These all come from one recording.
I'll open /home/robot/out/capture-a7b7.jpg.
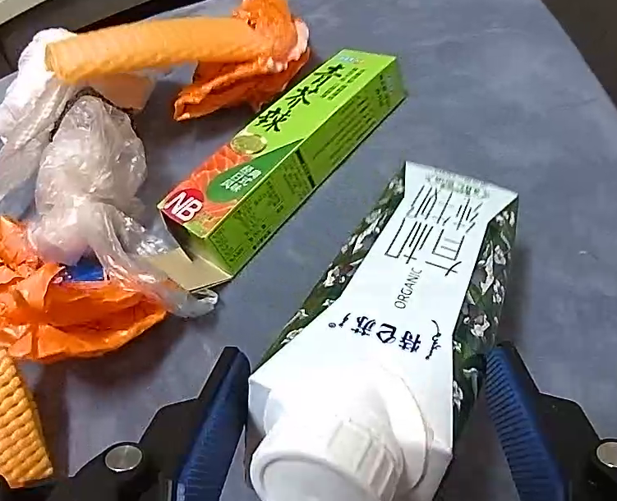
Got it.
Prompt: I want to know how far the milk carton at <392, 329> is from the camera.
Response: ~112 mm.

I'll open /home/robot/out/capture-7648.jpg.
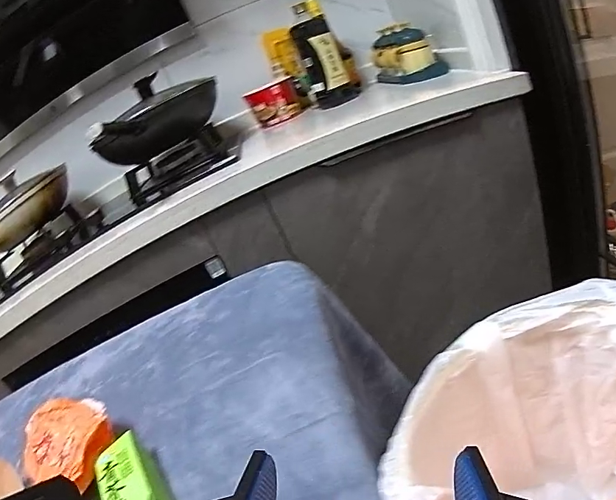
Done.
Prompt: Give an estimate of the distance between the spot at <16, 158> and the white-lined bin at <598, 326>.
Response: ~1502 mm.

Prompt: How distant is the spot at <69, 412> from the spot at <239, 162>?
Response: ~586 mm.

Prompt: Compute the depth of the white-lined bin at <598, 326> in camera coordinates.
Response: ~272 mm.

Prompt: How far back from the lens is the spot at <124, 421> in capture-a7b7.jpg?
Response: ~203 mm.

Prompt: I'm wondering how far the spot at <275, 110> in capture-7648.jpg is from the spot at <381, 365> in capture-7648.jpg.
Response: ~755 mm.

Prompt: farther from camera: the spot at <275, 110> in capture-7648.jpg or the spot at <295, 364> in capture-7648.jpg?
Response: The spot at <275, 110> in capture-7648.jpg.

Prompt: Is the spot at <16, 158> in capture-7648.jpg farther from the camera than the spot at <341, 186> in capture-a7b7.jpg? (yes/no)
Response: Yes.

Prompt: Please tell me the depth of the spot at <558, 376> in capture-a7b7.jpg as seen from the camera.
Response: ~165 mm.

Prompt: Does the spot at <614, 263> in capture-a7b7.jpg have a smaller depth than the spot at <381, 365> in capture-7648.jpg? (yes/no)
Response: Yes.

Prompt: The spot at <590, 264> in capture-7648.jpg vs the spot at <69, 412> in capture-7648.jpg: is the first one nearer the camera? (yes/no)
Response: No.

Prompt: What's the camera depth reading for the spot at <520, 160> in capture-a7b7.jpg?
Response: ~235 mm.

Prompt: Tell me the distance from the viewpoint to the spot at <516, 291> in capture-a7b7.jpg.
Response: ~192 mm.

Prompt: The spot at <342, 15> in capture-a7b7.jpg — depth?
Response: ~382 mm.

